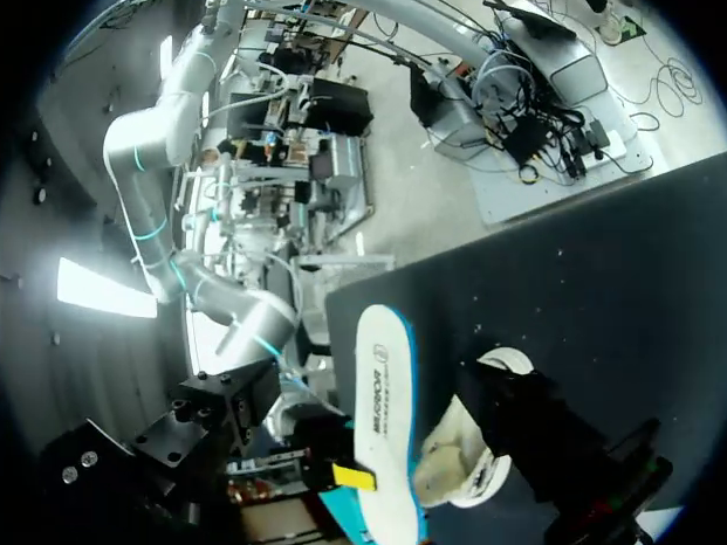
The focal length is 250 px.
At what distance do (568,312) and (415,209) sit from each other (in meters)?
1.340

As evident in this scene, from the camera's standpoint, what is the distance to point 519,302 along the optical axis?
23.4 centimetres

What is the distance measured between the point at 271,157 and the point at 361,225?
45.16 inches

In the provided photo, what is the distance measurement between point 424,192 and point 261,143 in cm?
181.4

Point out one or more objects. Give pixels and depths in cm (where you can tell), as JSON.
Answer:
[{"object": "shoe", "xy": [472, 457]}, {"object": "insole", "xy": [383, 422], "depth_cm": 14.9}]

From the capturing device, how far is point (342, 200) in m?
2.181

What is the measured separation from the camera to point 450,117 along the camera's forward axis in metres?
0.771

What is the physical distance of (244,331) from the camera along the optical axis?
1.137 feet

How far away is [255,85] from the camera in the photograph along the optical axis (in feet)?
11.364

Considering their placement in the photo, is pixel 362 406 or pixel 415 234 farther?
pixel 415 234

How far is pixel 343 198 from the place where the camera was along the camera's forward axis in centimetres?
216.0

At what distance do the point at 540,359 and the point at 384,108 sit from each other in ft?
6.666

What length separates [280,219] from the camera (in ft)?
11.152

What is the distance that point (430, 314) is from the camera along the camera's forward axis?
0.368m

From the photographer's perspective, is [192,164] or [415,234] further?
[192,164]

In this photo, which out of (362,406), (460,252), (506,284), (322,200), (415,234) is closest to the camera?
(362,406)

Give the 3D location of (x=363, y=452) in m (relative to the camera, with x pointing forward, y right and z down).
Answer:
(0.166, 0.000, 0.148)

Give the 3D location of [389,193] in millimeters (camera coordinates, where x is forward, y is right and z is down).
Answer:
(1677, 180, -555)
